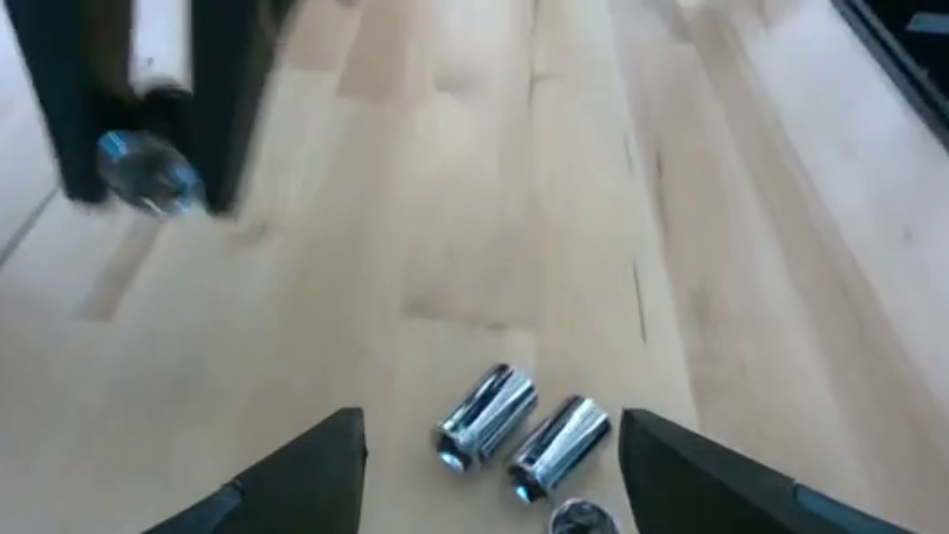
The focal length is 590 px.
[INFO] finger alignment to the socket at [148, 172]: 6.4 cm to the left and 4.6 cm up.
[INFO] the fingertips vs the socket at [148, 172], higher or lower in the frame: Lower.
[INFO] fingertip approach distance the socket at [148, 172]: 1.2 cm.
